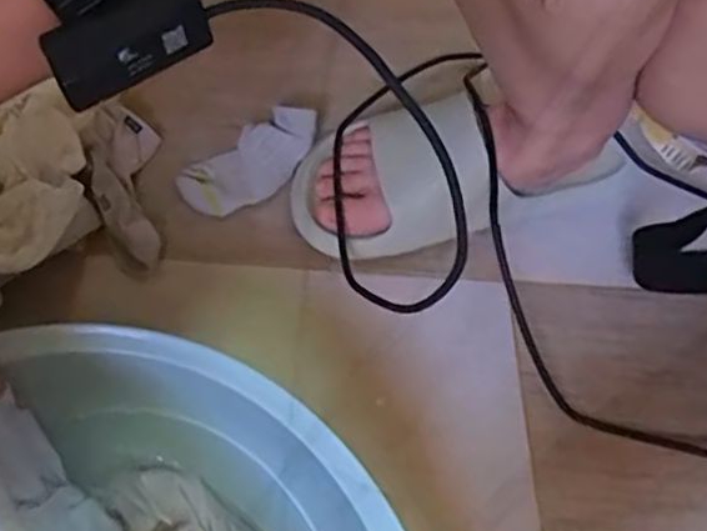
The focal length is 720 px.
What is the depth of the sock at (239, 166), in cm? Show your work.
Opposite edges: (187, 204), (316, 112)
Real span ≈ 11.9 cm
Span in the image = √((316 − 187)² + (204 − 112)²) = 158 px
Distance = focal length × real span ÷ span in the image = 720 × 11.9 ÷ 158 = 54.2 cm
